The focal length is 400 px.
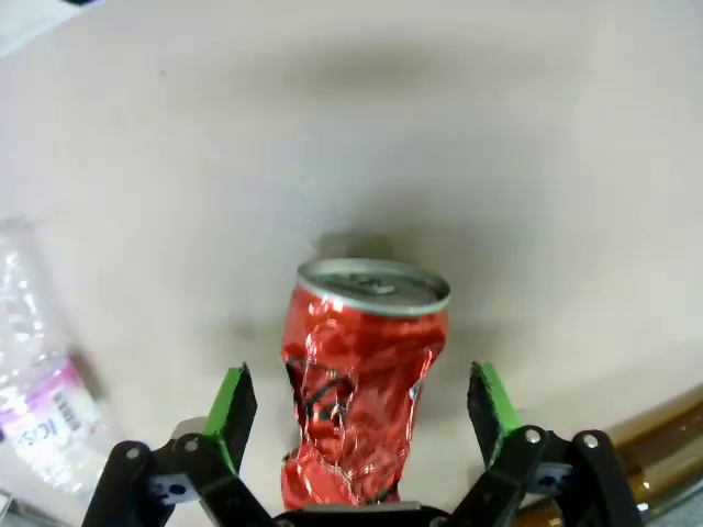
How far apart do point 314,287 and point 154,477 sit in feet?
0.231

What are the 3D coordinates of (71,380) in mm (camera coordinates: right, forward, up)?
(-148, 168, -58)

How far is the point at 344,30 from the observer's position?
5.17 inches

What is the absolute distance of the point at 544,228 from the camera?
14.9 centimetres

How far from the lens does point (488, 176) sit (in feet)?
0.474

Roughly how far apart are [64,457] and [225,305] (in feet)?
0.417

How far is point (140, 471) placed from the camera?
78 millimetres

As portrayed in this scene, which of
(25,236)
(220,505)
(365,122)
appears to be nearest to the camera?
(220,505)

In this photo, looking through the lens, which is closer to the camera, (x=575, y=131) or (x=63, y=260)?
(x=575, y=131)

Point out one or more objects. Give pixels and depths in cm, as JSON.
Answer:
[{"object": "red can", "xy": [365, 374], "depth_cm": 11.9}]

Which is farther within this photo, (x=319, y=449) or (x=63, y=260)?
(x=63, y=260)

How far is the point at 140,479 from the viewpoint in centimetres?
7.6

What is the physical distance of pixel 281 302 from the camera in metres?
0.164

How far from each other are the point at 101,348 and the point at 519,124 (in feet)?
0.731

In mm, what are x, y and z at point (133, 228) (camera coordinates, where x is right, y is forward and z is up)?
(-97, 158, 19)

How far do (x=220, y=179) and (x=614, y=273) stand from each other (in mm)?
175

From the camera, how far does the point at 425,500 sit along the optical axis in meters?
0.195

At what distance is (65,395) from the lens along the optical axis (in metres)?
0.156
